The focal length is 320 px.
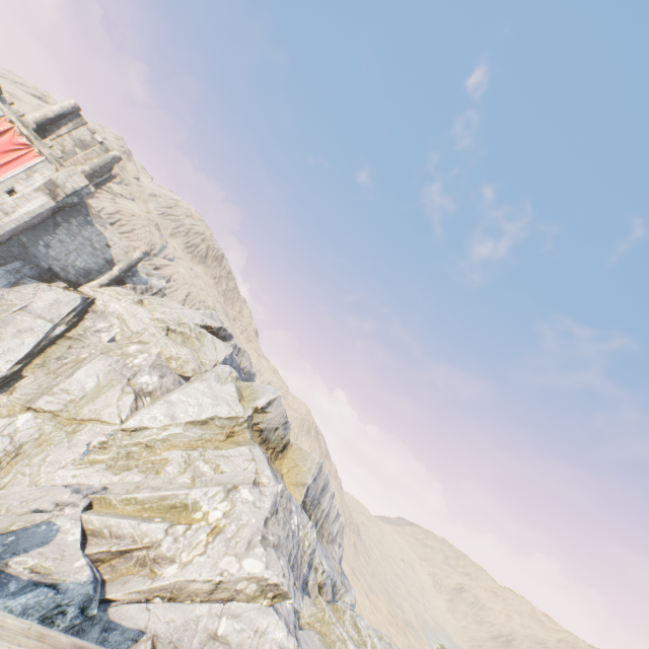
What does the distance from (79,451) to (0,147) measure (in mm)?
22381

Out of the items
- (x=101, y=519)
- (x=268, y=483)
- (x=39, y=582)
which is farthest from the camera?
(x=268, y=483)

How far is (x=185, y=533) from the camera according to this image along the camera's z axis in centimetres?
1245

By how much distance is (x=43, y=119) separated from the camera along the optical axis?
27.9 metres

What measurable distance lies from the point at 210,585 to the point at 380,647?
10706mm

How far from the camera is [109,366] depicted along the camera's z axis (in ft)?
74.8

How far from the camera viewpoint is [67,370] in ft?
75.5

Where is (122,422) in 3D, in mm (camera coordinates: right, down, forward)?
(-12118, 5862, 19438)

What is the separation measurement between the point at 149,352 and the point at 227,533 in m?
16.8

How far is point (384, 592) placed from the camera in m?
60.5

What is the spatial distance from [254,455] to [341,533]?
17.6 m

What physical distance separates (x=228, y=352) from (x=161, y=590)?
2324cm

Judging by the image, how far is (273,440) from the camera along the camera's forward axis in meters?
25.1

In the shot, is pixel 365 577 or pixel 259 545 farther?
pixel 365 577

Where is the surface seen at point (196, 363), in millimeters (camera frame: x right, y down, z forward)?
(-10976, 3341, 27766)

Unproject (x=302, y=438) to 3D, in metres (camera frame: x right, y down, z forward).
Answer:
(-4.88, 25.55, 72.69)

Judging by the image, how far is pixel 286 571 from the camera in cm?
1317

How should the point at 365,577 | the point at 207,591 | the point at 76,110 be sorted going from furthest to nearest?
the point at 365,577
the point at 76,110
the point at 207,591

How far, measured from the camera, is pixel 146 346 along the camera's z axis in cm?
2570

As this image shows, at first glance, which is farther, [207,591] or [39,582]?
[207,591]

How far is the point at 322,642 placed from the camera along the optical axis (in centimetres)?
1555

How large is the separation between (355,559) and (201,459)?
52.3m

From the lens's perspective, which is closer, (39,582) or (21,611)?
(21,611)
